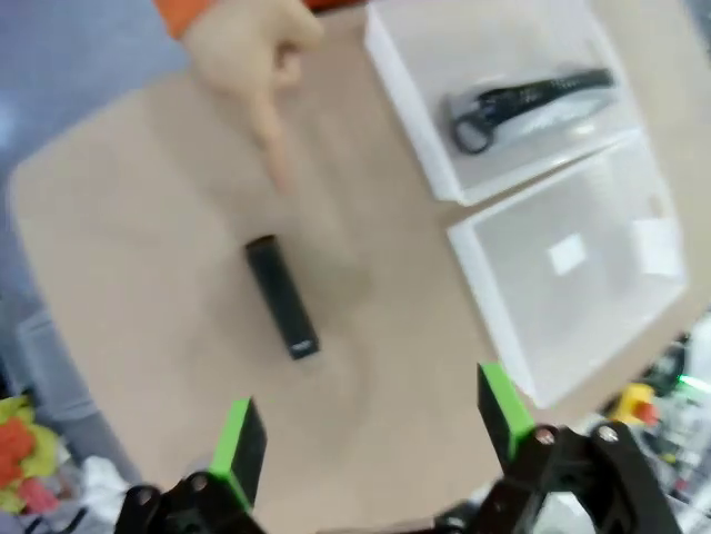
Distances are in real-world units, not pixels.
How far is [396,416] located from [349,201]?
9.32 inches

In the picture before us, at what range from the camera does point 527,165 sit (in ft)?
1.413

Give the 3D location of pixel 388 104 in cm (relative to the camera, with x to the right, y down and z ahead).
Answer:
(3.4, -17.9, 40.1)

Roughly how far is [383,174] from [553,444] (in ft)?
1.145

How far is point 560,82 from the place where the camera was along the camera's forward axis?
1.086 ft

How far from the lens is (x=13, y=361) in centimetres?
110.6

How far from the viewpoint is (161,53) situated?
1.134 meters

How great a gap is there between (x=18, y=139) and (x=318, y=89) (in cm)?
142.0

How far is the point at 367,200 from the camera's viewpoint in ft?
1.328

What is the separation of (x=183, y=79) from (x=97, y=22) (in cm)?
129.5

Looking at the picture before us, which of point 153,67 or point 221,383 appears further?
point 153,67

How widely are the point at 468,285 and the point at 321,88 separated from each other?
262 mm

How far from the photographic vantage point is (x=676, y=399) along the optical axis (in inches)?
25.83

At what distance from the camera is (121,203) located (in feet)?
1.179

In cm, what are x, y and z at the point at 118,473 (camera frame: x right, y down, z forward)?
(-90.4, 75.8, 121.1)

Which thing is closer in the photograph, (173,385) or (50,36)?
(173,385)

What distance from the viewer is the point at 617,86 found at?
379 millimetres

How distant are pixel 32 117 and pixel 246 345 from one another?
1427 millimetres

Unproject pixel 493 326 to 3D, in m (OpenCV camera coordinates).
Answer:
(0.149, 0.058, 0.419)

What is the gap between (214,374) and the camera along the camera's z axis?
1.277ft

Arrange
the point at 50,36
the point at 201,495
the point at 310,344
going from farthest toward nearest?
the point at 50,36
the point at 310,344
the point at 201,495

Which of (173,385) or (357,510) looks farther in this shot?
(357,510)

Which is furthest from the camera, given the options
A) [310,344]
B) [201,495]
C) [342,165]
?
[342,165]
